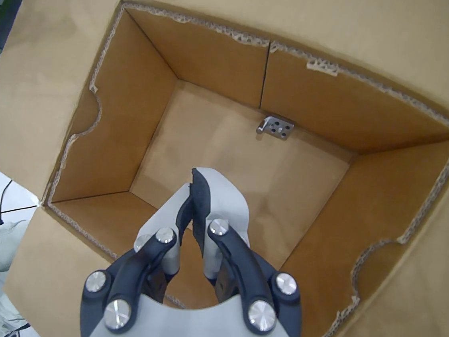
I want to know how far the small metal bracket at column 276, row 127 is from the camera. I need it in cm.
26.9
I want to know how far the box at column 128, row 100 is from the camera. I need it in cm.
25.3
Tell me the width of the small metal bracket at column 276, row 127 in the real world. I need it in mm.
26
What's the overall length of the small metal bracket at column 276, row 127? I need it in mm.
46
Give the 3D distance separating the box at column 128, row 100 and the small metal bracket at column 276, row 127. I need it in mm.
208
